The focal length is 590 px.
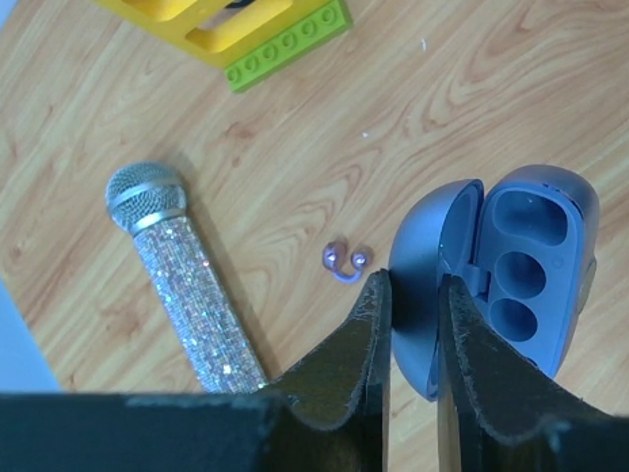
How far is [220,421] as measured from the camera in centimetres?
3.5

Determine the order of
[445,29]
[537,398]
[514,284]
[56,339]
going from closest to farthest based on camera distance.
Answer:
[537,398] < [514,284] < [445,29] < [56,339]

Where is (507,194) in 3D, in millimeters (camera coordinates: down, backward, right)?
(-10, -138, 47)

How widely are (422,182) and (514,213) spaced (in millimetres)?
205

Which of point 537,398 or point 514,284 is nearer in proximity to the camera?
point 537,398

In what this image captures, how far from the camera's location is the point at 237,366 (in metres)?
0.396

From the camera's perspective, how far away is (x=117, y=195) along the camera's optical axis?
41.3 centimetres

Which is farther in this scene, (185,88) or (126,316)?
(126,316)

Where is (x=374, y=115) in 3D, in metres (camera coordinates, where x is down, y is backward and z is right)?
(-0.073, -0.355, 0.037)

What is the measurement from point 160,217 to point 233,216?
0.154 feet

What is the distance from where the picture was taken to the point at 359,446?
65 mm

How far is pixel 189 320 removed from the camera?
0.403 m

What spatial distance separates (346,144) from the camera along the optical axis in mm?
368

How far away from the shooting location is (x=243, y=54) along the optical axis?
390 mm

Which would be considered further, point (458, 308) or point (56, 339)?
point (56, 339)

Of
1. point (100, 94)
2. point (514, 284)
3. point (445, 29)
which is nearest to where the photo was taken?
point (514, 284)

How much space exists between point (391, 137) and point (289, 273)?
0.381ft

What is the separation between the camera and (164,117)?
0.453 meters

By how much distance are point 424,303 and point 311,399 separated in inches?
2.44

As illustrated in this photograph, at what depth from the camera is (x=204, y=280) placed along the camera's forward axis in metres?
0.408

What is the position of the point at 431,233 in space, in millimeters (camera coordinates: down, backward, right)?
(0, -129, 26)

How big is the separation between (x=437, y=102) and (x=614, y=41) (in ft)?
0.334

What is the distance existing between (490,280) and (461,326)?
4.5 cm
